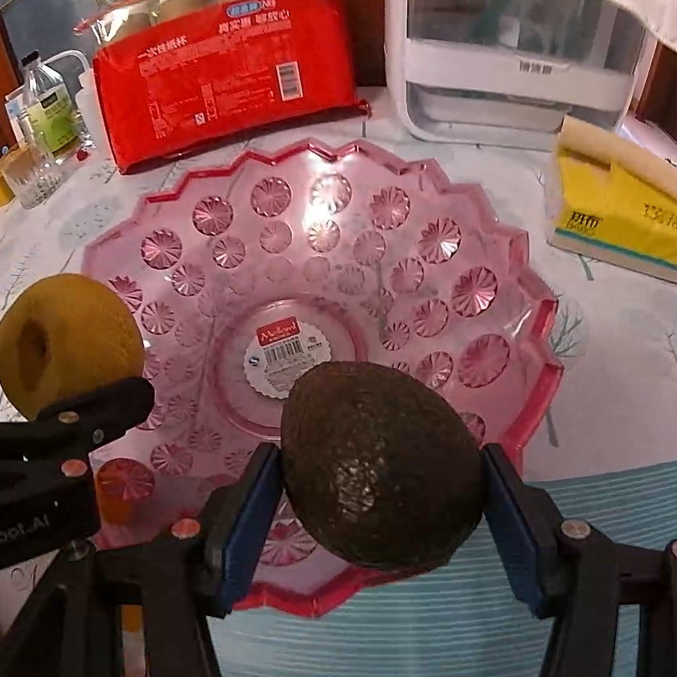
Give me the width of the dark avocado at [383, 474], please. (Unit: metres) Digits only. 0.052
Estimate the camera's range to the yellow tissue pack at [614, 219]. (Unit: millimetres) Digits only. 246
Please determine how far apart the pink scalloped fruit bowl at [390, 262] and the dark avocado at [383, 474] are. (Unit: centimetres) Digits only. 18.3
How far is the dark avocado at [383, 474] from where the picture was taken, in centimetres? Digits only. 8.8
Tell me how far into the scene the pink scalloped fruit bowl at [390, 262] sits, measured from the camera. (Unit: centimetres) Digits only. 25.1
